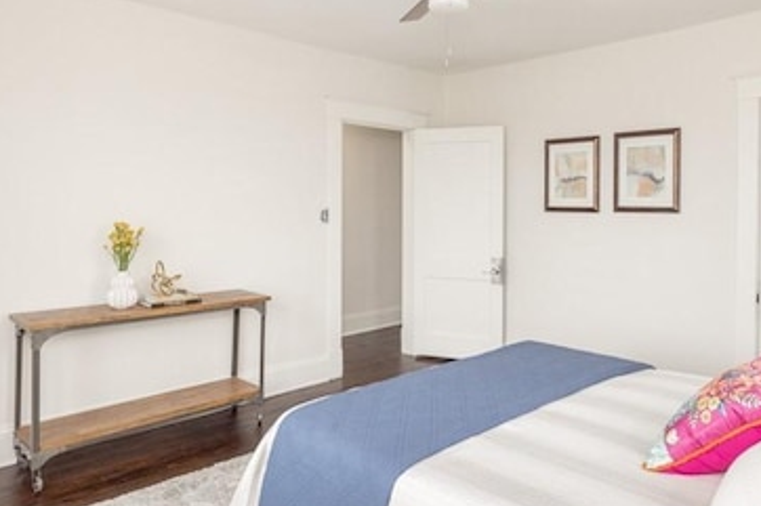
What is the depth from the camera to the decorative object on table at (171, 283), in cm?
351.2
